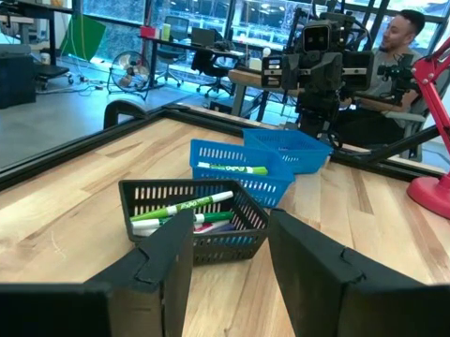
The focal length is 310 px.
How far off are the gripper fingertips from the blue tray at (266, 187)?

33.6 cm.

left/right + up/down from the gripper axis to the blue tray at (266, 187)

7.7 cm to the right, 11.5 cm down.

